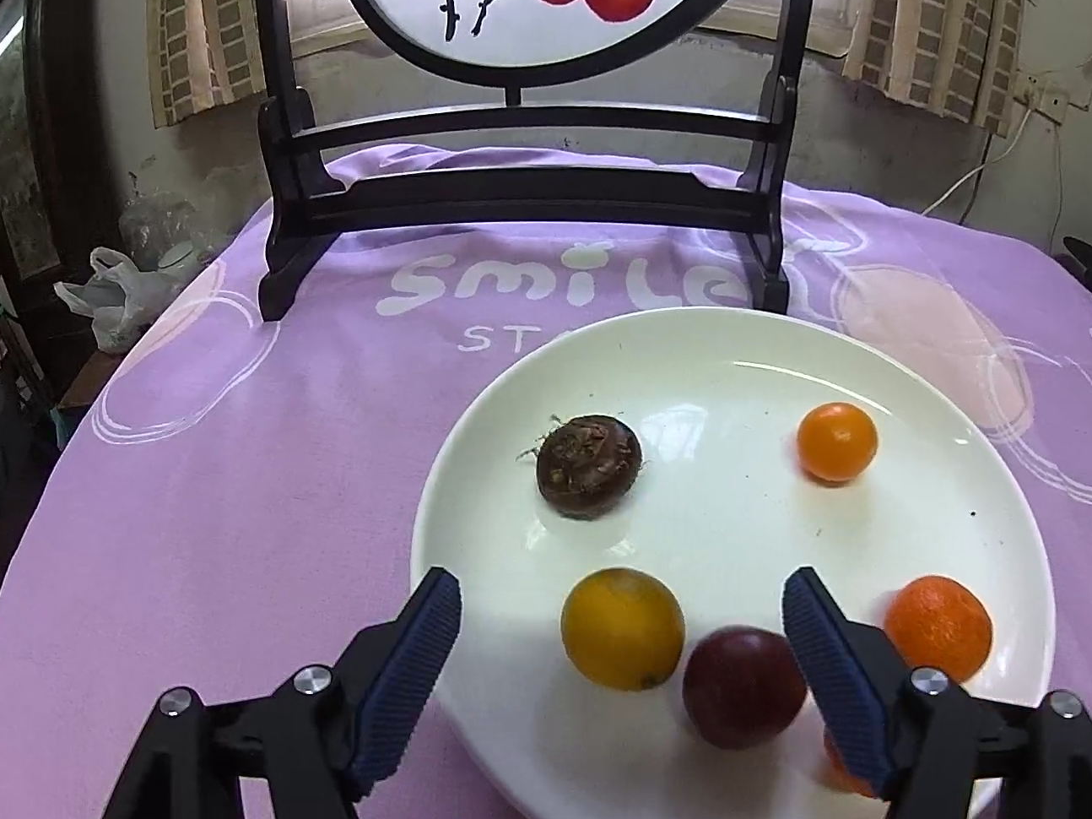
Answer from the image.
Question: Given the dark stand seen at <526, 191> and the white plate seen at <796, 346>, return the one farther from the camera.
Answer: dark stand

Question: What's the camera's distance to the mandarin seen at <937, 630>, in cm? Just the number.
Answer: 14.1

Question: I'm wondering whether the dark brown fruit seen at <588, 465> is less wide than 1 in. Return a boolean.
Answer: false

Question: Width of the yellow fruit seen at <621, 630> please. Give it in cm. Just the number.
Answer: 3.7

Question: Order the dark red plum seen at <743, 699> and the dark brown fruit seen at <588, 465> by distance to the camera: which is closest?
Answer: dark red plum

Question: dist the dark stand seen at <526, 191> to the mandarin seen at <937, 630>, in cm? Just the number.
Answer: 33.9

